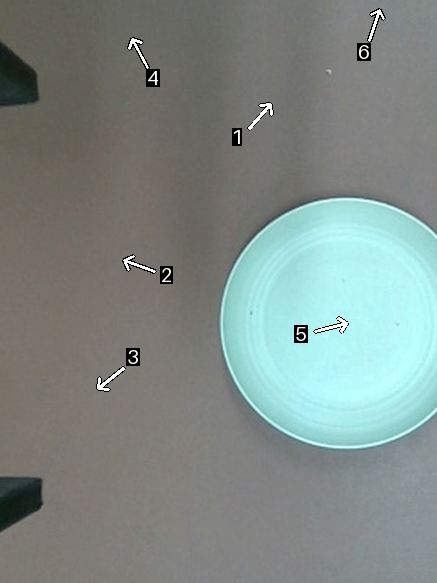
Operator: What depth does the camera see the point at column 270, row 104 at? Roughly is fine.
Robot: ~62 cm
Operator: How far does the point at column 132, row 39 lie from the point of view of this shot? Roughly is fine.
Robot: ~65 cm
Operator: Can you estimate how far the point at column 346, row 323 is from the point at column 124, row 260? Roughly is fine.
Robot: ~23 cm
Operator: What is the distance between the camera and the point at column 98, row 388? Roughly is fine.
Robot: ~64 cm
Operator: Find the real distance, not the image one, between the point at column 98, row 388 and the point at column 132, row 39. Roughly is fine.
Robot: ~35 cm
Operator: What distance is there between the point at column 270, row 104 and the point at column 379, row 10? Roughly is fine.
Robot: ~13 cm
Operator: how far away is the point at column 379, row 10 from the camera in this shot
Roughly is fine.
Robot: ~60 cm
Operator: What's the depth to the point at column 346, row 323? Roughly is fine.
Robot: ~58 cm
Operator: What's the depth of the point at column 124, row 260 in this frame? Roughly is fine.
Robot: ~64 cm
